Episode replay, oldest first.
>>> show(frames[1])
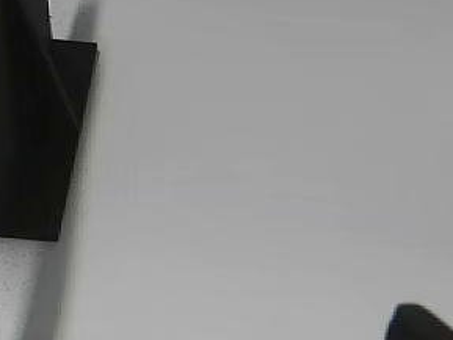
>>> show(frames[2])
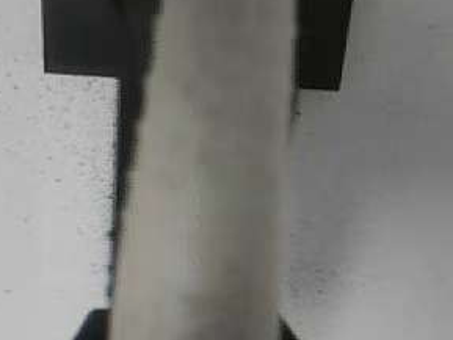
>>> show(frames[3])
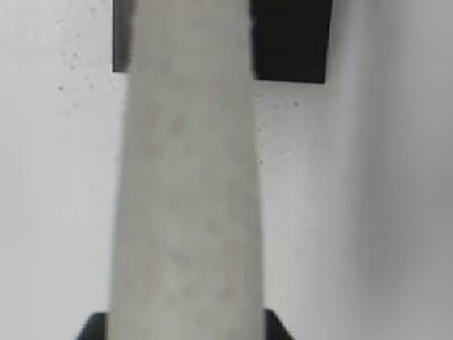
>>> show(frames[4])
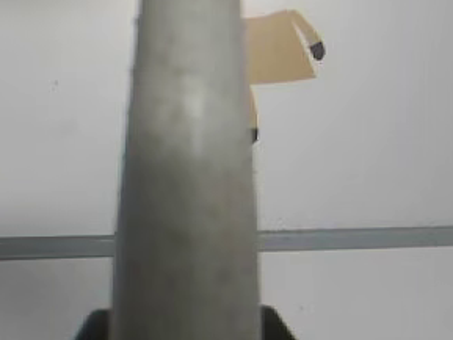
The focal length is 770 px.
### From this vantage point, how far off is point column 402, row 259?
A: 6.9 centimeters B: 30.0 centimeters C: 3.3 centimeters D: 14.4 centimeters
B

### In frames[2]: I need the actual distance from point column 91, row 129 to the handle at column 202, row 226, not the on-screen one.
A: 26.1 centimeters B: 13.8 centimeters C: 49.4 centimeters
B

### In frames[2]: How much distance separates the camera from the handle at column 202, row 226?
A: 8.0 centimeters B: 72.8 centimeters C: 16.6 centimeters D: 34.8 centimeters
A

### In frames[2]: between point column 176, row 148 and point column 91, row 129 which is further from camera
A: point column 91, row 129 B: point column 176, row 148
A

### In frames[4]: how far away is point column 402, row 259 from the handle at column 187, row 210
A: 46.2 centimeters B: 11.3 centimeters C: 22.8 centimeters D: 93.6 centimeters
C

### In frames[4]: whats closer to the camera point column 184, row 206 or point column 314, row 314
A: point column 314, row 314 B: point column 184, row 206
B

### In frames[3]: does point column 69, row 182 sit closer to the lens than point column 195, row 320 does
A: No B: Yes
A

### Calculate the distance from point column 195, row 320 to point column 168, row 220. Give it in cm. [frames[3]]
1.2 centimeters.

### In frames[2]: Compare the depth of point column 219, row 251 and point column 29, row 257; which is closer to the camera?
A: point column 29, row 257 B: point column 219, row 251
B

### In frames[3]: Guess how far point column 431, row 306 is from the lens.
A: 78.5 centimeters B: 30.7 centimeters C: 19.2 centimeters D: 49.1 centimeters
B

